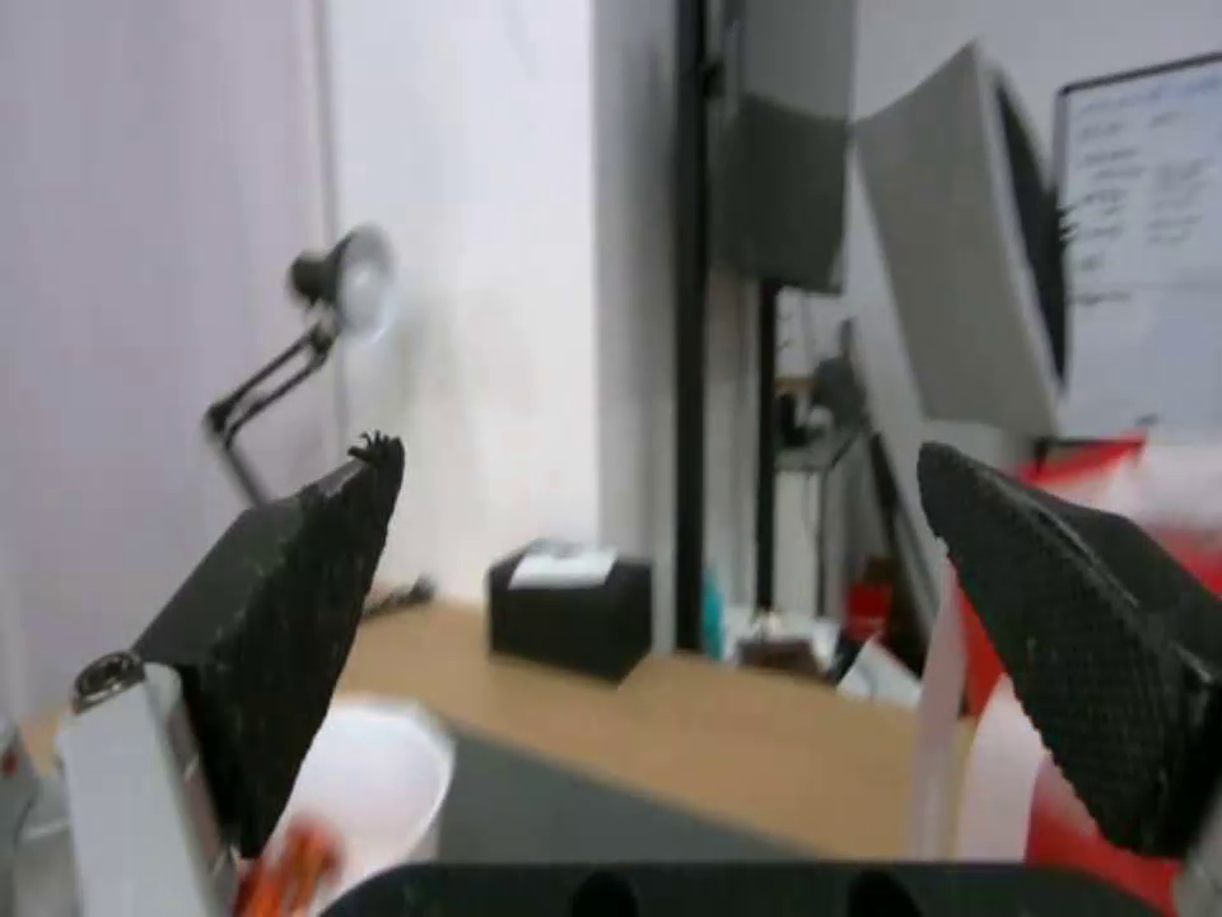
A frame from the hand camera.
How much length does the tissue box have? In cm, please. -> 22.4 cm
